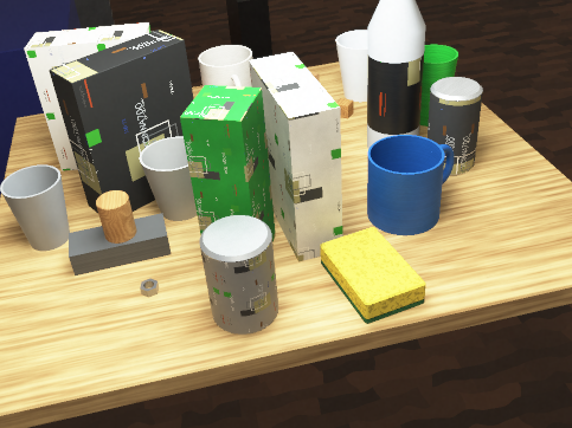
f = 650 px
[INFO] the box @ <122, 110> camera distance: 0.814 m
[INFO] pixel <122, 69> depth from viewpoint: 0.789 m
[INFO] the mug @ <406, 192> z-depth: 0.779 m
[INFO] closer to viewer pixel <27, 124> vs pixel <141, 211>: pixel <141, 211>
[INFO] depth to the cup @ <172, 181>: 0.820 m
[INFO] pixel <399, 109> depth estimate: 0.911 m
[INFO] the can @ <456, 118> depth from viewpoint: 0.857 m
